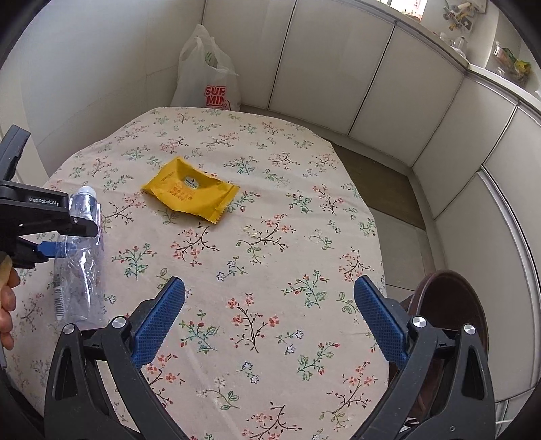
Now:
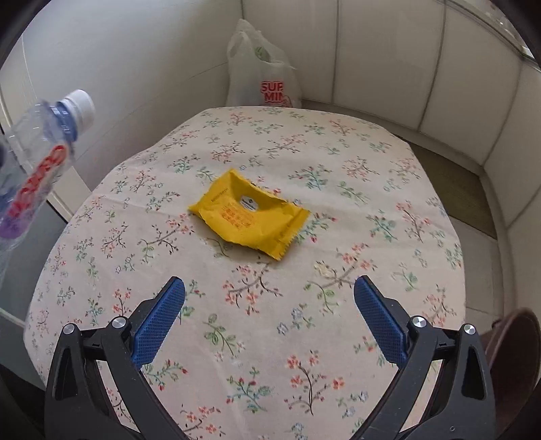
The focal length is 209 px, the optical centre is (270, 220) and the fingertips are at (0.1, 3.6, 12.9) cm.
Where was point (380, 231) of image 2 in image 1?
[298, 205]
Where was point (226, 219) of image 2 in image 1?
[173, 194]
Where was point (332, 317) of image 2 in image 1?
[260, 267]
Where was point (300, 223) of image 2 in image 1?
[232, 196]
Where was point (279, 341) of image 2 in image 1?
[219, 286]
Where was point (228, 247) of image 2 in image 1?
[175, 216]
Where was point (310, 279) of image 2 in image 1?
[240, 238]
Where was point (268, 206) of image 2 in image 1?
[207, 184]
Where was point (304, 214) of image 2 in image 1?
[235, 190]
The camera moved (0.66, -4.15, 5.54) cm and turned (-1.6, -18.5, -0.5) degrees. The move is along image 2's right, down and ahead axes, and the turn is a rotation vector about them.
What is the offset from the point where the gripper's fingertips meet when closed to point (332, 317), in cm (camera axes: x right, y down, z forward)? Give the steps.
In image 1: (260, 267)
Lens distortion: too large to triangulate
Depth by eye ≈ 16.7 cm
Right of the camera ≈ 5.5 cm
Down from the camera ≈ 8.7 cm
Offset = (right, down, depth) - fingertips = (5.5, 8.7, 16.7) - (0.1, 3.6, 12.9) = (5.4, 5.1, 3.8) cm
Would closing now pinch that exact spot? no
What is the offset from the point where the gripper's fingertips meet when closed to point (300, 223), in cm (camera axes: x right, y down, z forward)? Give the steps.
In image 1: (232, 196)
Lens distortion: small
With the camera's turn undone = (232, 196) rotated by (1.6, 18.5, 0.5) degrees = (300, 190)
Parallax in y = 190 - 223 = -33 px
Pixels from centre = 190 - 220 = -30 px
Depth = (focal length · move down - pixels from centre · move ahead) / parallax = (209 · (-4.15) - (-30) · 5.54) / (-33) = (-867.35 - (-166.2)) / (-33) = -701.15 / (-33) = 21.2 cm
Right of the camera = (x - centre x) · depth / focal length = (300 - 270) · 21.2 / 209 = 3.0 cm
Down from the camera = (y - centre y) · depth / focal length = (223 - 220) · 21.2 / 209 = 0.3 cm
Offset = (right, down, depth) - fingertips = (3.0, 0.3, 21.2) - (0.1, 3.6, 12.9) = (2.9, -3.3, 8.3) cm
Would closing now pinch that exact spot? no
